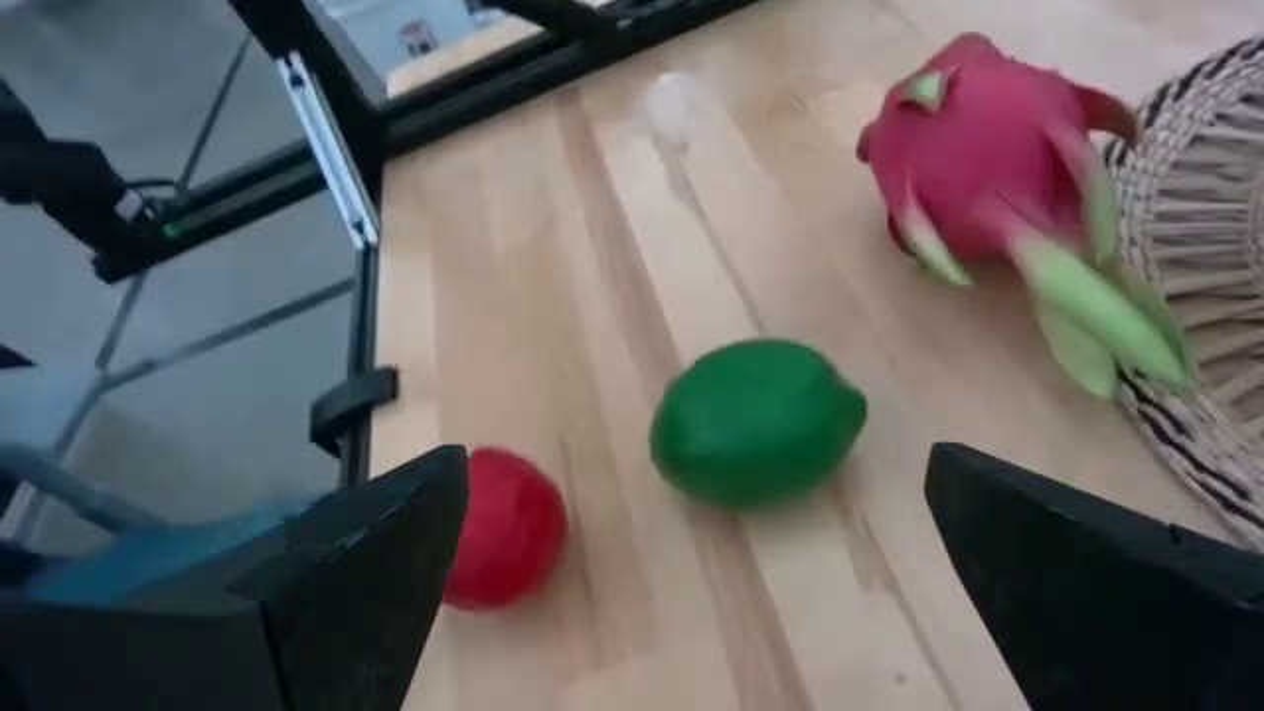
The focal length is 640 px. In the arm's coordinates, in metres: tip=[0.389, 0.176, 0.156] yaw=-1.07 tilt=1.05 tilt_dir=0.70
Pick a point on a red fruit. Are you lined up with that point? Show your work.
Red fruit: pixel (502, 524)
Where the gripper would land, going straight down: (815, 670)
Offset right in the picture ≈ -0.104 m
Offset up in the picture ≈ 0.049 m
Picture right, in the arm's axes = (cos(yaw), sin(yaw)) = (cos(-1.07), sin(-1.07)) = (0.480, -0.877)
Picture up, in the arm's axes = (-sin(yaw), cos(yaw)) = (0.877, 0.480)
Move = offset right * picture right + offset up * picture up = -0.104 * (0.480, -0.877) + 0.049 * (0.877, 0.480) = (-0.007, 0.115) m
New position = tip + move = (0.389, 0.176) + (-0.007, 0.115) = (0.382, 0.291) m
Distance to move = sqrt((-0.007)^2 + 0.115^2) = 0.115 m
Lined up (within 0.02 m)? 0.115 >= 0.02, so no
